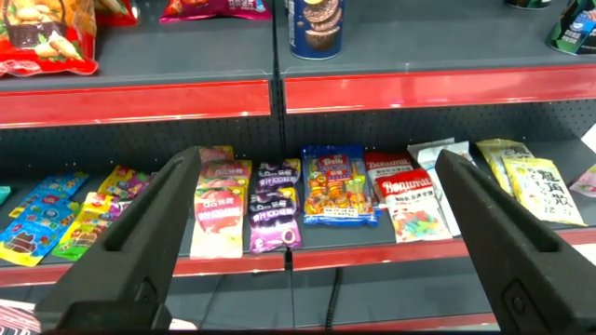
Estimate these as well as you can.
1. Next: the spot at pixel (215, 312) or the spot at pixel (36, 110), which is closer to the camera?
It looks like the spot at pixel (36, 110) is nearer.
2. Estimate depth: the spot at pixel (42, 113). Give it in centimetres.
The camera is 36.9cm from the spot at pixel (42, 113).
3. Estimate the extra distance from the camera to the spot at pixel (94, 48) compared with the spot at pixel (113, 99). Give it in centimetres.
6.1cm behind.
4. camera to the spot at pixel (366, 16) longer than camera to the spot at pixel (386, 306)? True or false?
false
